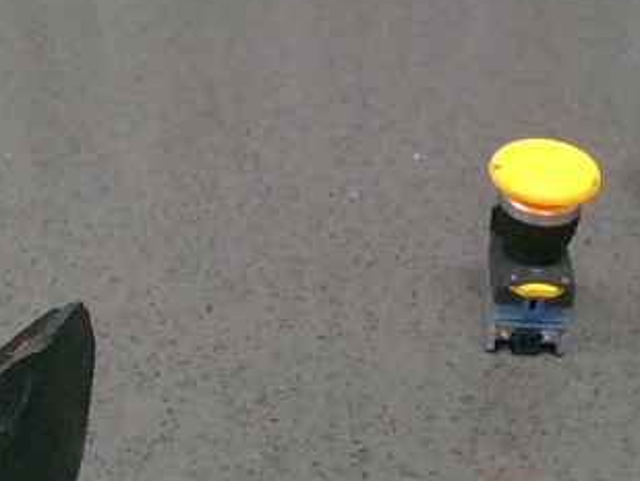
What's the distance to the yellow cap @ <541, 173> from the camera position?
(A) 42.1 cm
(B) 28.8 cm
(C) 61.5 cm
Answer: B
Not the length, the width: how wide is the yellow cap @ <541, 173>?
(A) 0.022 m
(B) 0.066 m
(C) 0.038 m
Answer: C
